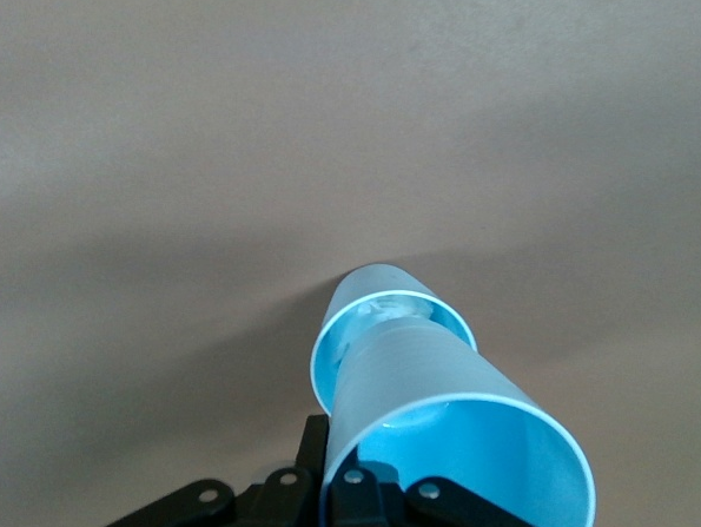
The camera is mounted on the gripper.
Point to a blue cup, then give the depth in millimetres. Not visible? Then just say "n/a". column 455, row 447, 186 mm
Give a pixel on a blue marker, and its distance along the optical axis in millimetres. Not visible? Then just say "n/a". n/a
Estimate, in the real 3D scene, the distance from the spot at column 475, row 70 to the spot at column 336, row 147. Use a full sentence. The estimated distance from the spot at column 336, row 147 to the spot at column 475, row 70 is 87 mm.
